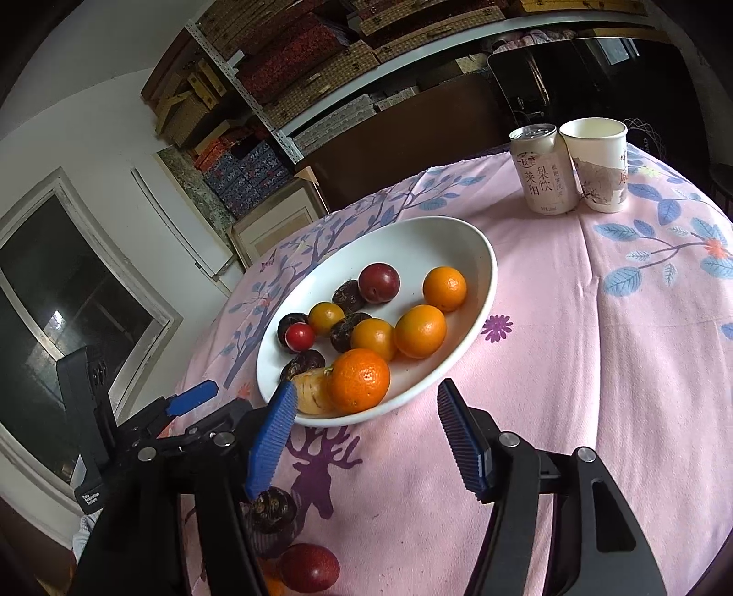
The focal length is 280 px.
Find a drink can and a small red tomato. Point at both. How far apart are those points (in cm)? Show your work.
Drink can: pixel (538, 150), depth ≈ 19.8 cm
Small red tomato: pixel (298, 336), depth ≈ 25.9 cm
Difference across the image ≈ 28.5 cm
Depth difference = 25.9 - 19.8 = 6.1 cm
Distance = √(difference across the image² + depth difference²) = √(28.5² + 6.1²) = 29.1 cm
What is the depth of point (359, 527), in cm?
14.5
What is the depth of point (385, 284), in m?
0.264
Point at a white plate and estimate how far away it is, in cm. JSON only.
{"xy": [418, 245], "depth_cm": 31.3}
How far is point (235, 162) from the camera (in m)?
1.246
